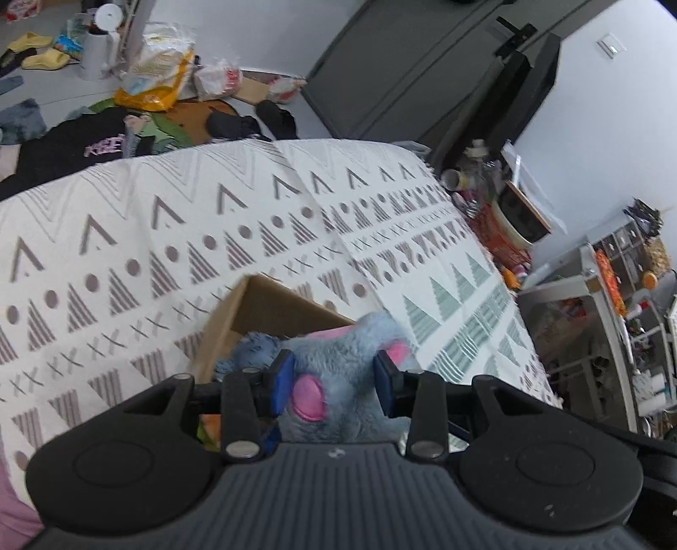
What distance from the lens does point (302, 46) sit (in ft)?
3.818

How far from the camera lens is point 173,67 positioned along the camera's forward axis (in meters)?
0.752

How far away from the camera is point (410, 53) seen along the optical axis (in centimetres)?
102.7

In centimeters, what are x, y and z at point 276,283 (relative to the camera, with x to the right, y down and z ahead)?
(-4.4, 0.1, 23.4)

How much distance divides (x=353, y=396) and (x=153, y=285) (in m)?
0.228

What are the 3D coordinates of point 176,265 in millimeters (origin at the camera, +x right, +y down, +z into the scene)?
(-156, -16, 283)

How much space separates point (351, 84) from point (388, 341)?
1.472 m

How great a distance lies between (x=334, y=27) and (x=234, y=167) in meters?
1.307

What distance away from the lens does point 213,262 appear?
0.309m

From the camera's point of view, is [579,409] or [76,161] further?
[579,409]

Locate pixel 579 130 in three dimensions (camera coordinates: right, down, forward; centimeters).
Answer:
(81.3, -50.5, 72.3)

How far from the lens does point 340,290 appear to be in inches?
14.95

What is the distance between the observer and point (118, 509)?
0.114 ft

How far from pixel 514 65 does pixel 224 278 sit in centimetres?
82.3

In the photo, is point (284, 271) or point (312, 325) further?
point (284, 271)

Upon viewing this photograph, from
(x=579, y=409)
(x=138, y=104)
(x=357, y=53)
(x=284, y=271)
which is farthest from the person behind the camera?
(x=357, y=53)

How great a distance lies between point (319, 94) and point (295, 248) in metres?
1.373

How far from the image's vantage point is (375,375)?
0.413 feet

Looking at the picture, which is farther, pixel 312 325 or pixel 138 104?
pixel 138 104

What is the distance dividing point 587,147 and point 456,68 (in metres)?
0.568

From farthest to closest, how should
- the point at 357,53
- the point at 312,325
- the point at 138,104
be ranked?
the point at 357,53 > the point at 138,104 > the point at 312,325

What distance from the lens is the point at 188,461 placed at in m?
0.052

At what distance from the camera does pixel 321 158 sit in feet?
1.582
